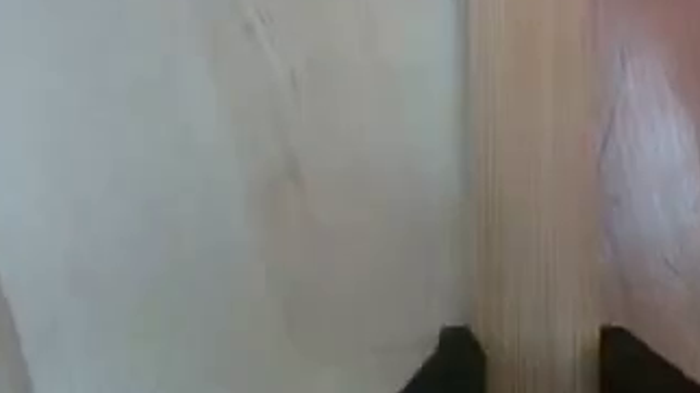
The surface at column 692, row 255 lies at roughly 0.092 metres from the camera.
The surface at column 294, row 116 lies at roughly 0.099 metres from the camera.
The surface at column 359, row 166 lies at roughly 0.097 metres from the camera.
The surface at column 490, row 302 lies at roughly 0.090 metres from the camera.
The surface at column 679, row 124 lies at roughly 0.092 metres from the camera.
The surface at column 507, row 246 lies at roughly 0.089 metres from the camera.
